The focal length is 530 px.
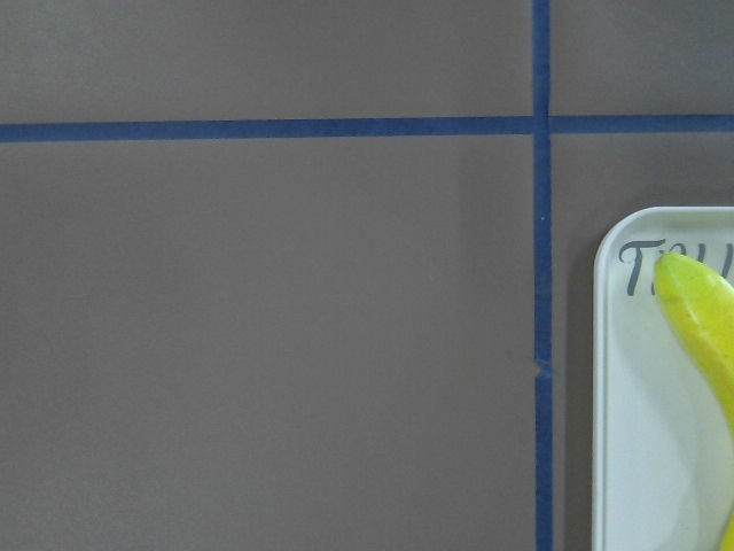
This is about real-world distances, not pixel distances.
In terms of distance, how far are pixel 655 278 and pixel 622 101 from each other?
4.00 inches

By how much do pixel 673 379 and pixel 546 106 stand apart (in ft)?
0.562

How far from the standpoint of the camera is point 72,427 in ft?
0.973

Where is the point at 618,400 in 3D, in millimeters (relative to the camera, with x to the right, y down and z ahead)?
(142, 69, 302)

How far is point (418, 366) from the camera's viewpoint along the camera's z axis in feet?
0.988

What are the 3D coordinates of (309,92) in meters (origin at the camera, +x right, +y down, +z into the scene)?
(-0.033, -0.104, 0.297)

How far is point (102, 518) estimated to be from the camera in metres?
0.297

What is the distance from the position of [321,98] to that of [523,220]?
5.22 inches

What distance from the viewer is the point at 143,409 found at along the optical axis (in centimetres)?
29.7

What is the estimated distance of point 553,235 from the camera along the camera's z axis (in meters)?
0.302

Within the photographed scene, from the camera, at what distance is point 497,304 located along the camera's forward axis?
0.302 meters

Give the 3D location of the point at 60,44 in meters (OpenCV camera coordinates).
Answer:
(-0.170, -0.129, 0.293)

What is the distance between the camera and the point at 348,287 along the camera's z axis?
300mm

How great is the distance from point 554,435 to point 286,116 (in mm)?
235

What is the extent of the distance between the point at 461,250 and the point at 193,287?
0.497ft

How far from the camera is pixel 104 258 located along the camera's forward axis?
296 millimetres

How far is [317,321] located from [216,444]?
0.089m

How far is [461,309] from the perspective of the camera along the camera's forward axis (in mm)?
301
